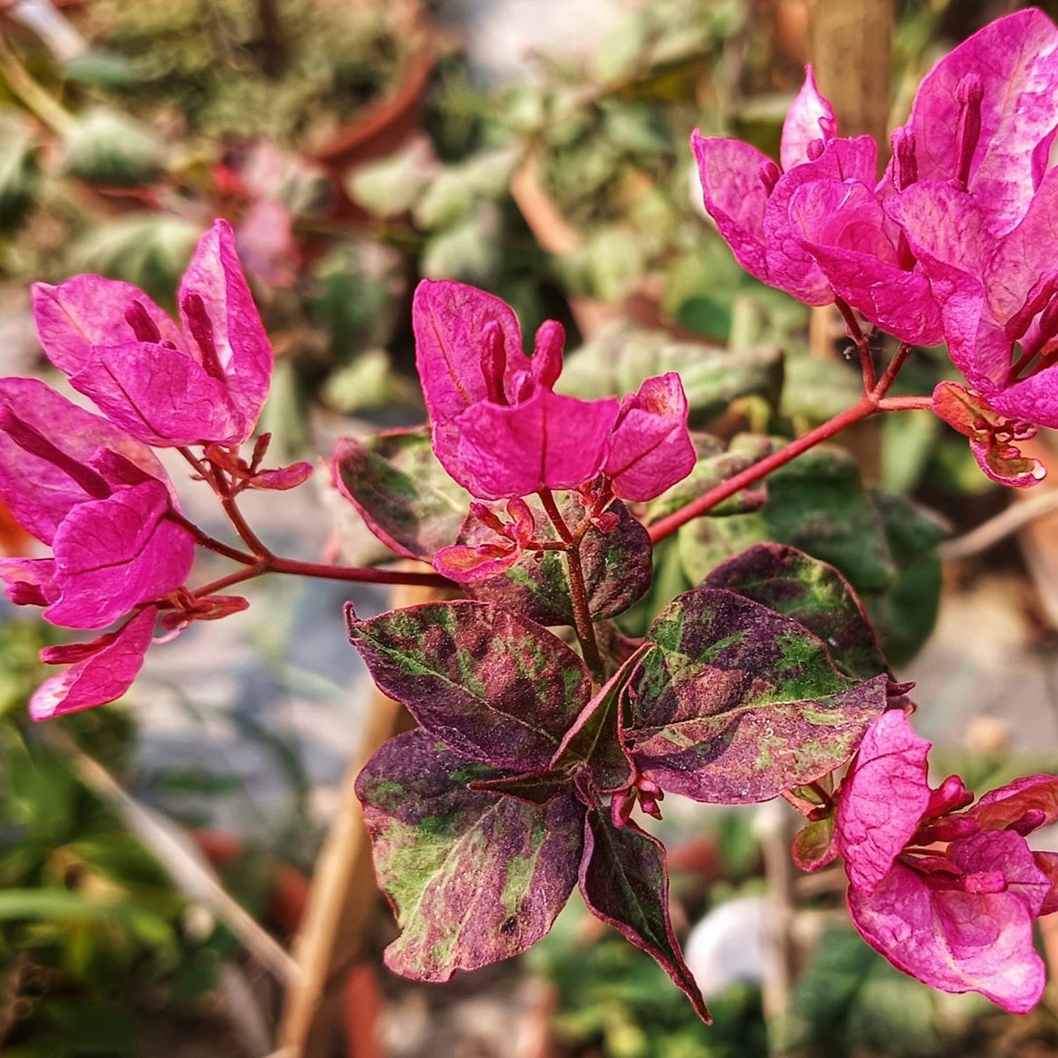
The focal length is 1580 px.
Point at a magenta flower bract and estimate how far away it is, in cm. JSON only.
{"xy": [816, 219], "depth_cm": 21.5}
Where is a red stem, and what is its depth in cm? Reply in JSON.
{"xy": [797, 447], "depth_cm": 23.5}
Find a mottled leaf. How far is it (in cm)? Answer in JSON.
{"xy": [742, 703], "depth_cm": 22.0}
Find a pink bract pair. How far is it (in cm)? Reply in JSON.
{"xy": [528, 413], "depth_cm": 19.3}
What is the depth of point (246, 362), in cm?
23.2
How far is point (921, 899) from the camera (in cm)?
21.4
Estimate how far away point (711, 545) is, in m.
0.305
